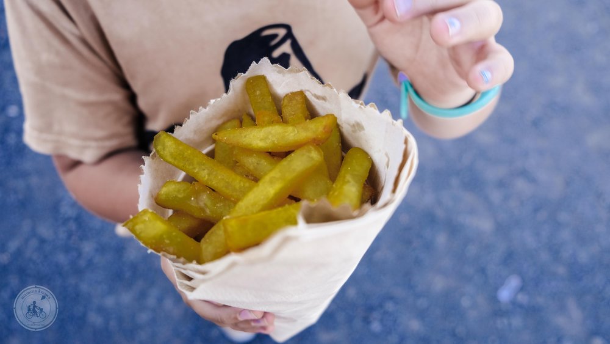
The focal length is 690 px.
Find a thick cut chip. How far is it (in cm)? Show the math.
Location: (280, 134)
Endpoints: (216, 140), (336, 123)
Size in the image = √((336 − 216)² + (140 − 123)²) = 121 px
Physical size ≈ 7.0 cm
Distance = focal length × physical size ÷ size in the image = 690 × 7.0 ÷ 121 = 39.9 cm
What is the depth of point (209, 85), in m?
0.546
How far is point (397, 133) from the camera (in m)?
0.406
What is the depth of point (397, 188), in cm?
39.0
